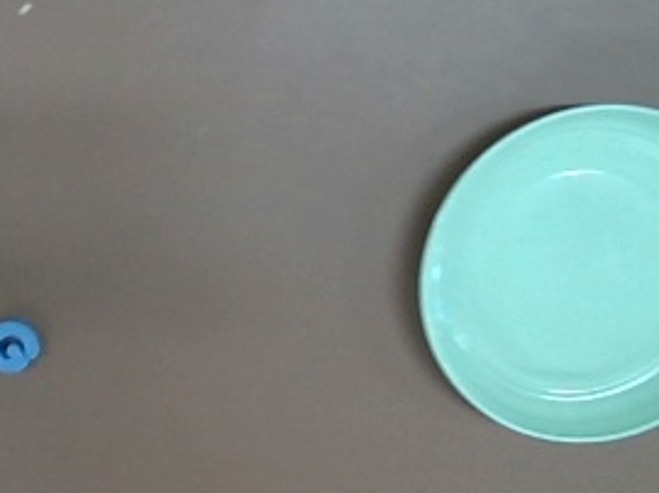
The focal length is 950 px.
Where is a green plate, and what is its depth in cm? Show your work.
Location: (596, 264)
Endpoints: (596, 106), (596, 440)
Size in pixels = 440 - 106 = 334 px
Actual size ≈ 19.6 cm
Distance from the camera = focal length * actual size / size in pixels = 950 * 19.6 / 334 = 55.7 cm
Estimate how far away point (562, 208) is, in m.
0.543
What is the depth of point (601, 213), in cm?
54.3
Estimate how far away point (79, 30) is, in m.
0.525
